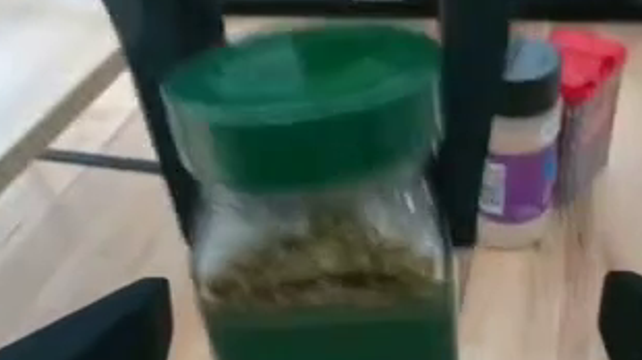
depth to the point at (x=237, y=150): 91 mm.
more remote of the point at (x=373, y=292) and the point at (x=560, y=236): The point at (x=560, y=236).
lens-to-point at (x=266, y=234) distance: 99 mm.
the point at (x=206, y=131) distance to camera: 92 mm.
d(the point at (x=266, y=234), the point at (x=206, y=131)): 18 mm.
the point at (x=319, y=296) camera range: 102 mm.
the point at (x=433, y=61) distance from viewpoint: 98 mm.
